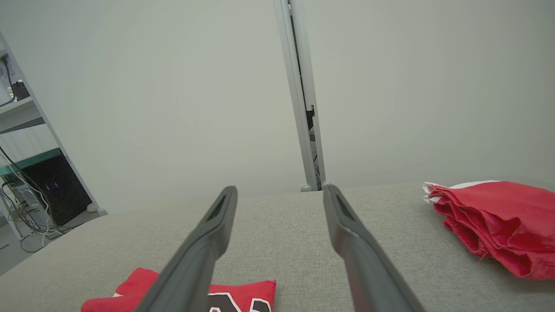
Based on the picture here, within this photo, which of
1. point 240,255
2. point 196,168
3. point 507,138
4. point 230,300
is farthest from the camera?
point 196,168

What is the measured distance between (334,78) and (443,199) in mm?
426

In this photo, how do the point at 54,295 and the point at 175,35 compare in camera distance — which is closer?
the point at 54,295

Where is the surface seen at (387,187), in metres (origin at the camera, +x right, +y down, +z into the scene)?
(0.203, 0.062, 0.393)

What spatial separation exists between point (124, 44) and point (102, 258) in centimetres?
62.4

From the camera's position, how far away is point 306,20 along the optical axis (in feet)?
1.822

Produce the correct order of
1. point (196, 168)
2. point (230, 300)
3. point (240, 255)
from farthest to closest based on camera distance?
point (196, 168) > point (240, 255) > point (230, 300)

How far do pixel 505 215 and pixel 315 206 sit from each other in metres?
0.240

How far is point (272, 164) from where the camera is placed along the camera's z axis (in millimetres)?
724

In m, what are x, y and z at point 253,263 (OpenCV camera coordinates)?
(-0.031, 0.143, 0.278)

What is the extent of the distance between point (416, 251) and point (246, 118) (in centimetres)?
55.7

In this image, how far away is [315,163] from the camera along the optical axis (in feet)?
2.356

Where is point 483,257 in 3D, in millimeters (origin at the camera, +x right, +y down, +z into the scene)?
(217, 109, 216)

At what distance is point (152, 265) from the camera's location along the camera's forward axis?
12.53 inches

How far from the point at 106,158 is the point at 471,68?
1.210 meters

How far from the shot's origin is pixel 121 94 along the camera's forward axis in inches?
28.06

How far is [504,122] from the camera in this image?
0.537m

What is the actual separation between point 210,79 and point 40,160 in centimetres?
116.2

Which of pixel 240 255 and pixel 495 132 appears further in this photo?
pixel 495 132

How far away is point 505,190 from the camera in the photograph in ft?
0.864

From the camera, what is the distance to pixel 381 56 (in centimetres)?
54.8

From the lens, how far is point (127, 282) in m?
0.265

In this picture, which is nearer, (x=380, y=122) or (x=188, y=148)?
(x=380, y=122)
